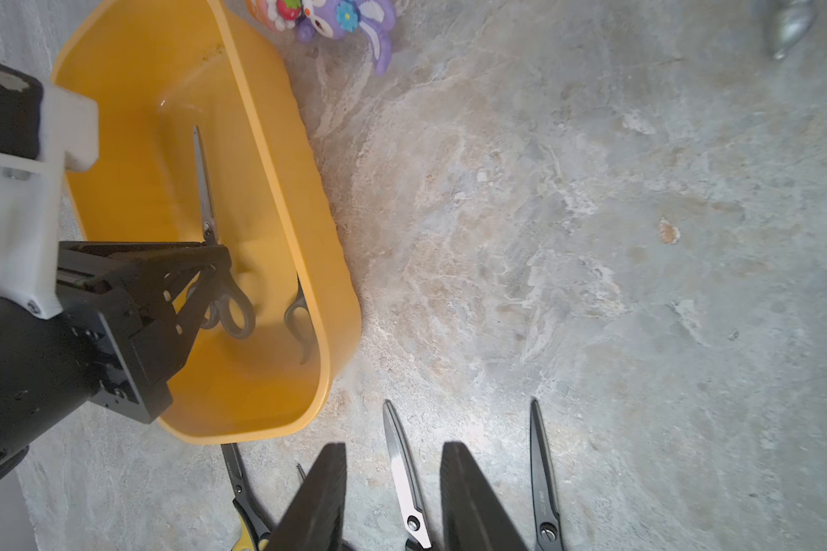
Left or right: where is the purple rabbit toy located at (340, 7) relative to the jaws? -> left
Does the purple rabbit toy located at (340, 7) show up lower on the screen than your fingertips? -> no
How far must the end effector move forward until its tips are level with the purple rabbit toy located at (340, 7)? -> about 159 mm
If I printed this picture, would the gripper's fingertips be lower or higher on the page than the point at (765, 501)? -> higher
